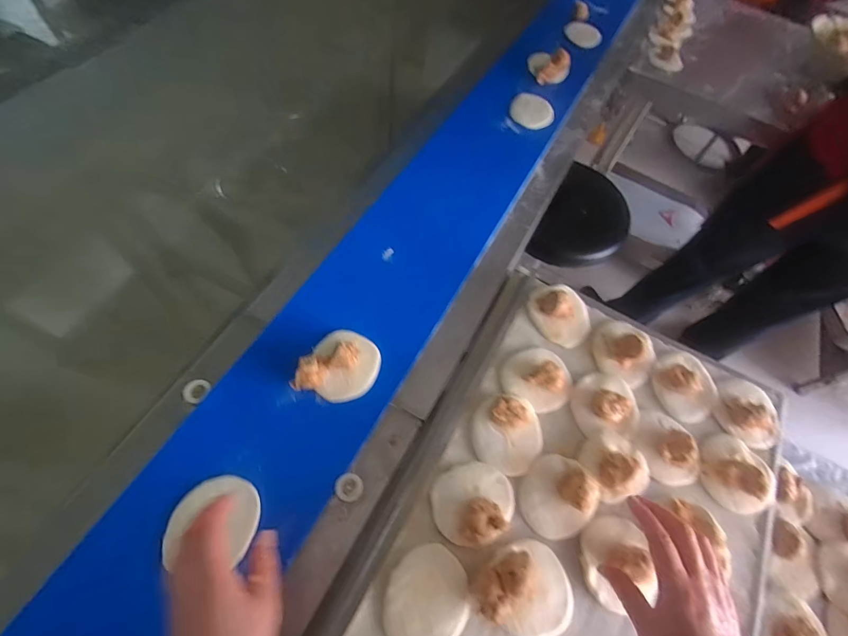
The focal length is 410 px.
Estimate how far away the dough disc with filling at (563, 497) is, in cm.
47.0
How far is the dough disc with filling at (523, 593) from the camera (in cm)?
42.0
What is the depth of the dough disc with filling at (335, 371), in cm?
52.7
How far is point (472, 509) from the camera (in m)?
0.441
